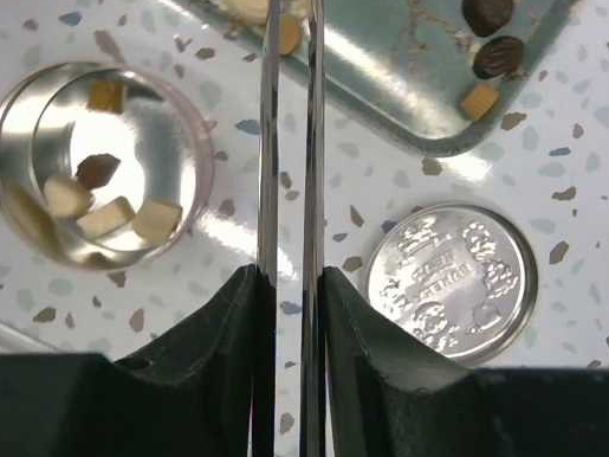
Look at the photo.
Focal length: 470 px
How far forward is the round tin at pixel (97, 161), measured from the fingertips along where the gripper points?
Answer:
16.7 centimetres
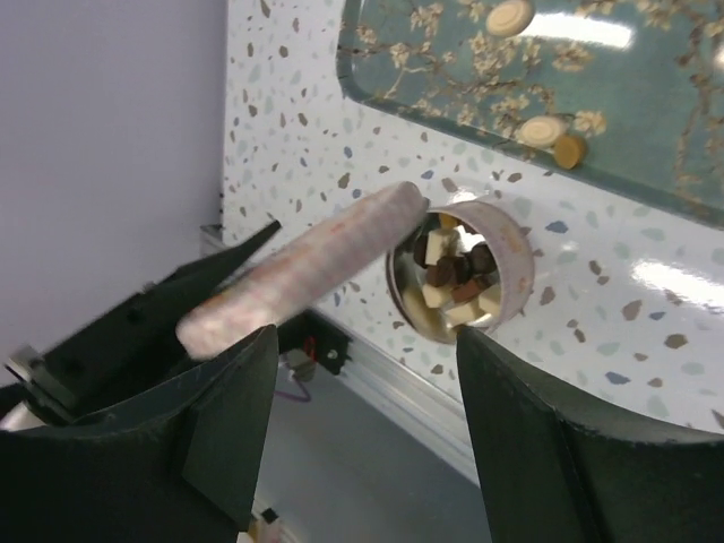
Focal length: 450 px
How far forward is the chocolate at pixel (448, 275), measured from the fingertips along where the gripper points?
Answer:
20.4 centimetres
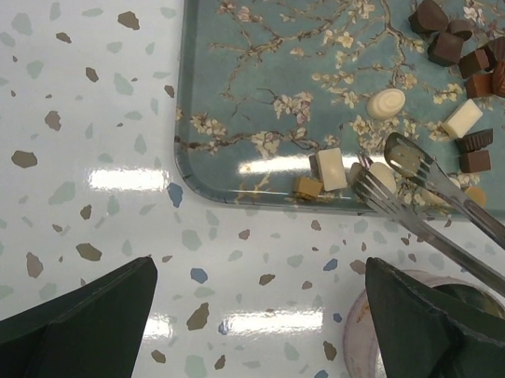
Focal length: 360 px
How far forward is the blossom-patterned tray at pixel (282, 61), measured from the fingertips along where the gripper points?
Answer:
24.0 centimetres
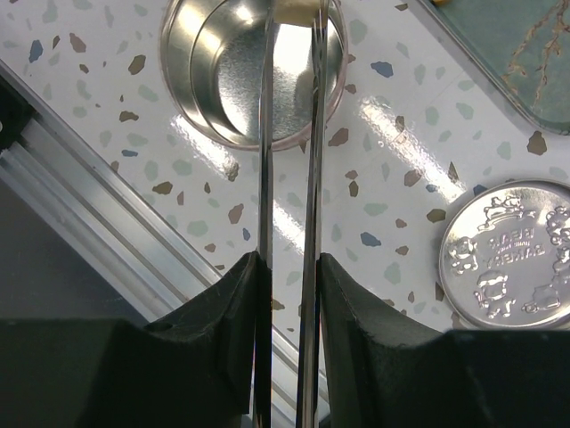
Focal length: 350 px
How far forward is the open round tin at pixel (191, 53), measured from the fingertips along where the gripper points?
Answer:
21.8 centimetres
